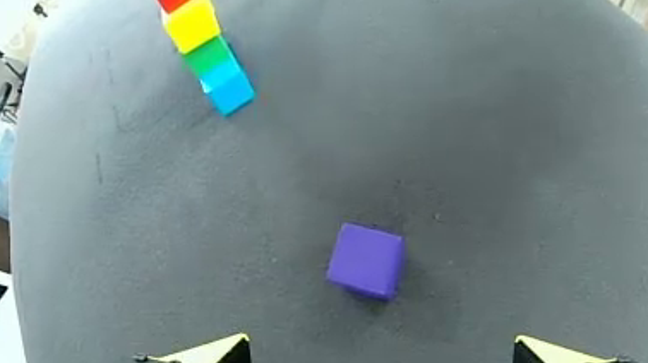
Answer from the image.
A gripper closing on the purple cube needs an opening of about 3.4 centimeters.
